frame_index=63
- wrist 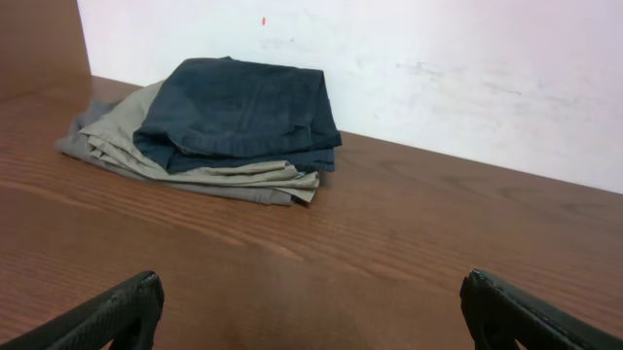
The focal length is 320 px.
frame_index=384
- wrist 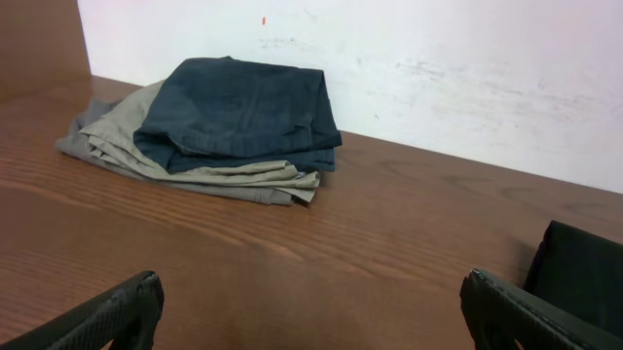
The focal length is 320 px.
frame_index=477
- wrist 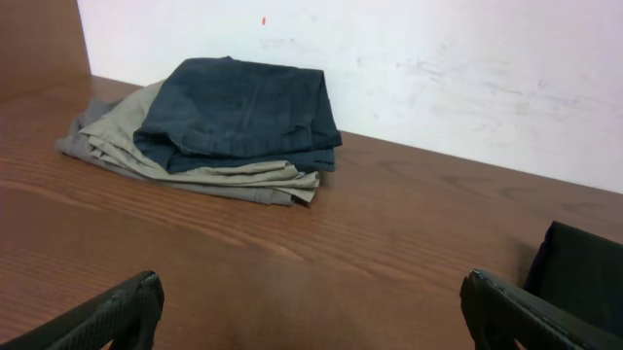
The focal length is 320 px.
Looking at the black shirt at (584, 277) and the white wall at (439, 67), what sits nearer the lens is the black shirt.
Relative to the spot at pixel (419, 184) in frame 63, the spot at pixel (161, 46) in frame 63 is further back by 9.5 centimetres.
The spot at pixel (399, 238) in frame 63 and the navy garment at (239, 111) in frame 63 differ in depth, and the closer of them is the spot at pixel (399, 238) in frame 63.
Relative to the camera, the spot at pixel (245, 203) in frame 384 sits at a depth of 38.1 centimetres.
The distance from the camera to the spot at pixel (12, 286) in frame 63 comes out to 24.7 centimetres.
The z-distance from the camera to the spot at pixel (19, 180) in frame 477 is 34.9 centimetres.
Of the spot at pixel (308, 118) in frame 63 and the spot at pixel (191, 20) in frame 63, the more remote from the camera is the spot at pixel (191, 20) in frame 63.
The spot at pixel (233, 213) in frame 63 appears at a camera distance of 36.3 centimetres.
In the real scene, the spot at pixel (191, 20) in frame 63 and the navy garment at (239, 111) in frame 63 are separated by 25.2 centimetres, point to point.
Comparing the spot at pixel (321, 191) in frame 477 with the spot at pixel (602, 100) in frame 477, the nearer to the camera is the spot at pixel (321, 191) in frame 477.
